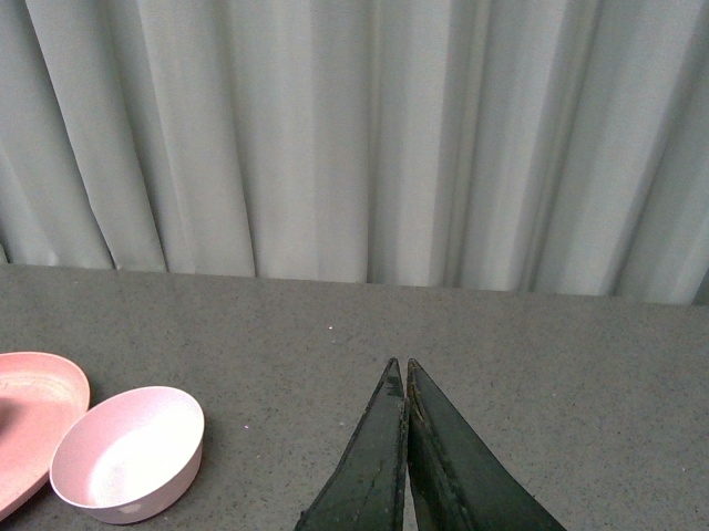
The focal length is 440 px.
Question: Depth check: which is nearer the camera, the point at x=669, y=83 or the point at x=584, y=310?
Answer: The point at x=669, y=83

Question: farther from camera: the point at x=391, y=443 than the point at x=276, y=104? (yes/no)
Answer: No

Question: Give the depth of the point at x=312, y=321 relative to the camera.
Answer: 588 millimeters

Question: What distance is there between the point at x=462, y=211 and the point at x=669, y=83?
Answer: 283 millimeters

